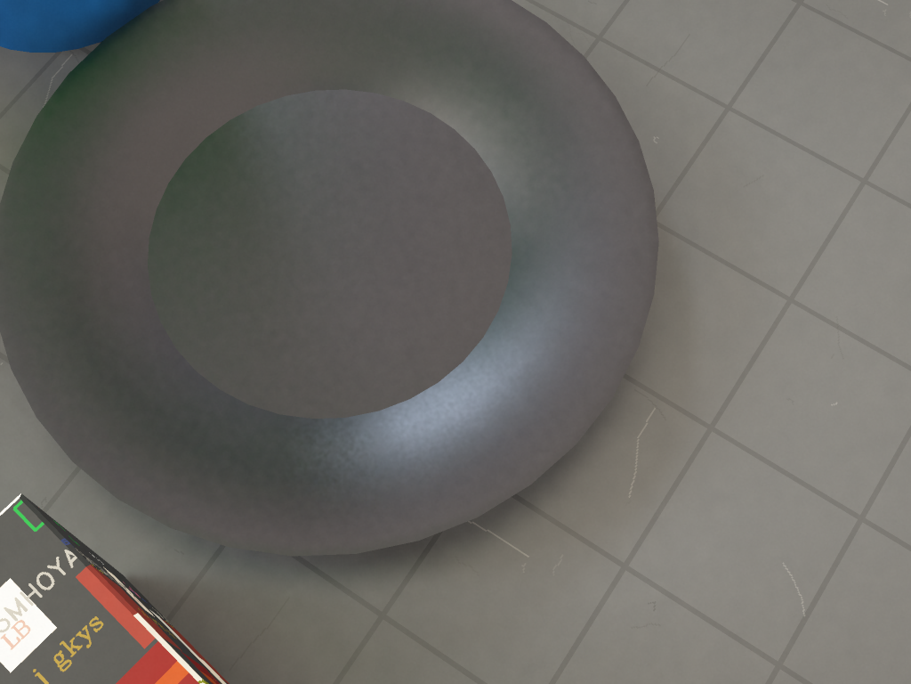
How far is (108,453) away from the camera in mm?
310

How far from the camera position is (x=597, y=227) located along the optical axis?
33.3cm

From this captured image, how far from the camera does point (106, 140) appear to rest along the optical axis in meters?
0.34

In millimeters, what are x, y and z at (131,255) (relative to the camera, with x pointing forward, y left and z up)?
(338, 86, 23)

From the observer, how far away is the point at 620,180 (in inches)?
13.23

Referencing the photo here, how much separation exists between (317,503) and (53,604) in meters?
0.08

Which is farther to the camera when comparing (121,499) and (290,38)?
(290,38)

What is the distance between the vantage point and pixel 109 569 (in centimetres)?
28.1

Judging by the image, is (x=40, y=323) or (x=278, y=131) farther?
(x=278, y=131)

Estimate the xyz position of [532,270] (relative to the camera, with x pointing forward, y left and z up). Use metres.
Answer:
(0.335, -0.020, 0.019)

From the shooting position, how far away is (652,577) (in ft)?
1.02

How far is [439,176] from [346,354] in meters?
0.06

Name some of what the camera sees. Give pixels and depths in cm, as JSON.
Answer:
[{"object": "plate", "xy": [325, 264], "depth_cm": 33.9}]

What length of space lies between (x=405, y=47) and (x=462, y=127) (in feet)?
0.09

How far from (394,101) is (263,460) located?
0.11 metres

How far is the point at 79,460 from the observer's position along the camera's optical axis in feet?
1.01

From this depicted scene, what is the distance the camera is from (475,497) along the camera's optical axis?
0.30 metres

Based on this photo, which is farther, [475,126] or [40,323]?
[475,126]
